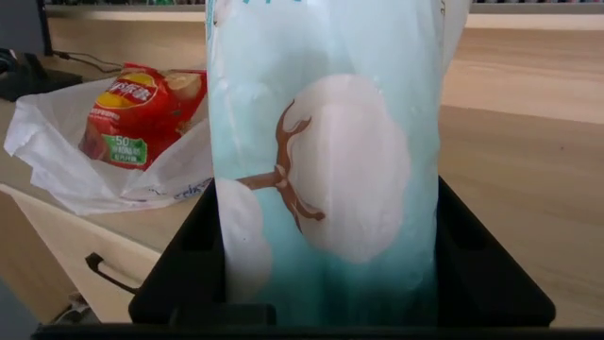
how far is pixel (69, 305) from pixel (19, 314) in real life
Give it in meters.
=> Approximately 0.173 meters.
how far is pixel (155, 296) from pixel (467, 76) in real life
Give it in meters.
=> Approximately 0.630 meters.
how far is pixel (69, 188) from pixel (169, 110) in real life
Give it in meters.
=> Approximately 0.164 meters.
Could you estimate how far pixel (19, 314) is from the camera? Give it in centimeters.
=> 128.2 centimeters.
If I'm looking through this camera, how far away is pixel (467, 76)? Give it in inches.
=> About 22.2 inches from the camera.
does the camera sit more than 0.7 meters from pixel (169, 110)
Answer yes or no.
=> No.
